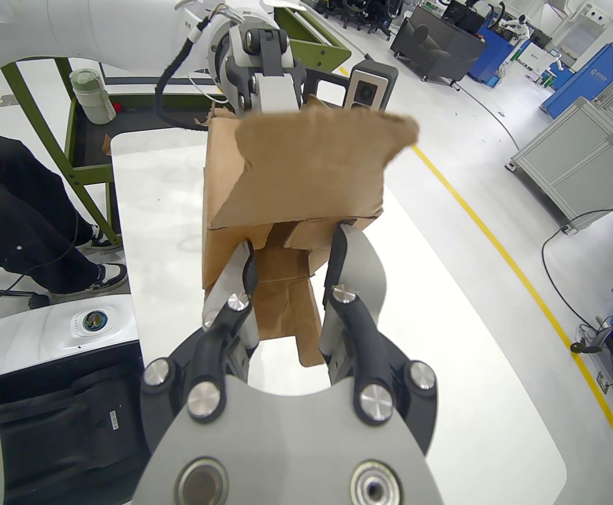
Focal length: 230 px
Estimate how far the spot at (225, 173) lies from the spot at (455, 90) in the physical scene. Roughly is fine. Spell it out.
four hundred eighty-nine centimetres

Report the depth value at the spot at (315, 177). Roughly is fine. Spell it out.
eight centimetres

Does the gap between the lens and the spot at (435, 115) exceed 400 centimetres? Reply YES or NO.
NO

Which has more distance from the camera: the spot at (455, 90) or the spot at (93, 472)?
the spot at (455, 90)

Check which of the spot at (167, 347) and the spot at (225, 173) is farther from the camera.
the spot at (167, 347)

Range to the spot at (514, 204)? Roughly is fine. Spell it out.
two hundred seven centimetres

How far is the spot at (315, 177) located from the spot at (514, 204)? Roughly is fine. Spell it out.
two hundred ninety-six centimetres

